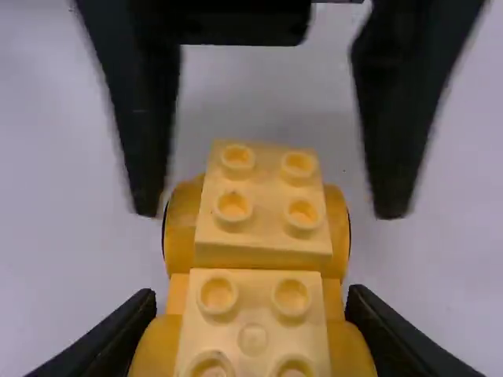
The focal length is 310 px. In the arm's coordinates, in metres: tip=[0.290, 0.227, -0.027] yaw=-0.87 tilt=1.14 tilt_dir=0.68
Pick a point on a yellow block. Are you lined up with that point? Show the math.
Yellow block: at (254, 322)
Going straight down, the gripper lands at: (254, 305)
Gap right in the image ≈ -0.002 m
Gap up in the image ≈ -0.013 m
Image right, in the arm's axes = (cos(yaw), sin(yaw)) = (cos(-0.87), sin(-0.87)) = (0.645, -0.764)
Image up, in the arm's axes = (-sin(yaw), cos(yaw)) = (0.764, 0.645)
Move = gap right · image right + gap up · image up = -0.002 · (0.645, -0.764) + (-0.013) · (0.764, 0.645) = (-0.011, -0.007) m
New position = tip + move = (0.290, 0.227) + (-0.011, -0.007) = (0.279, 0.220) m
Length of the move = √((-0.011)² + (-0.007)²) = 0.013 m
Lined up (within 0.02 m)? 0.013 < 0.02, so yes
